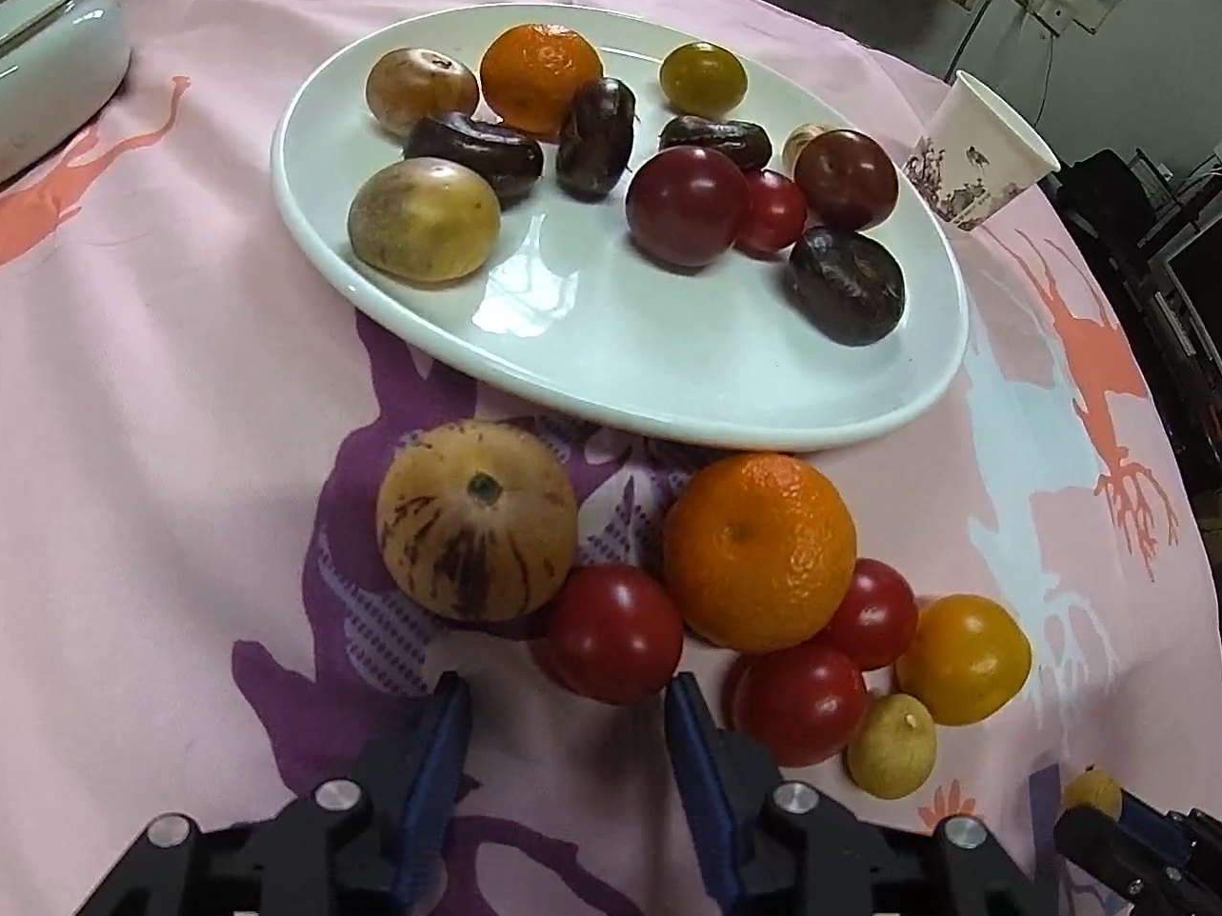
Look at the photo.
Operator: Is the claim 'the paper cup @ 980,157 is nearer the camera than the yellow-orange fruit @ 963,659' false?
Robot: yes
Operator: Tallying items from right to left across the image, does the striped tan melon-like fruit @ 477,533 get tallied before the paper cup @ 980,157?
Robot: no
Operator: Trimming the picture strip by strip from its bottom, does the paper cup @ 980,157 survive longer than the small tan fruit @ 894,745?
Robot: yes
Operator: Scanning the photo from the right edge inward, does the striped tan melon-like fruit @ 477,533 show up earlier than the small tan fruit @ 894,745?
Robot: no
